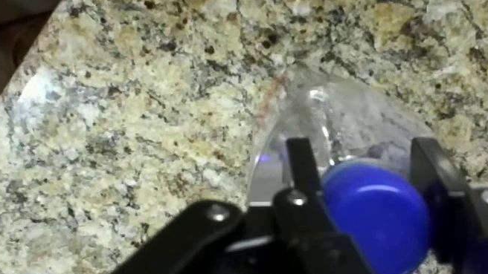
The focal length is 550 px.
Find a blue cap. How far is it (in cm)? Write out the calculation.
Pixel: (378, 209)
Endpoints: (342, 165), (420, 263)
Size in the image = sqrt((420 - 342)^2 + (263 - 165)^2) = 125 px
Physical size: about 3.3 cm
Depth = focal length * physical size / size in the image = 550 * 3.3 / 125 = 14.5 cm
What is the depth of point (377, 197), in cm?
13.9
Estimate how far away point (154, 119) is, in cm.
32.7
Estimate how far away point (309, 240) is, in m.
0.103
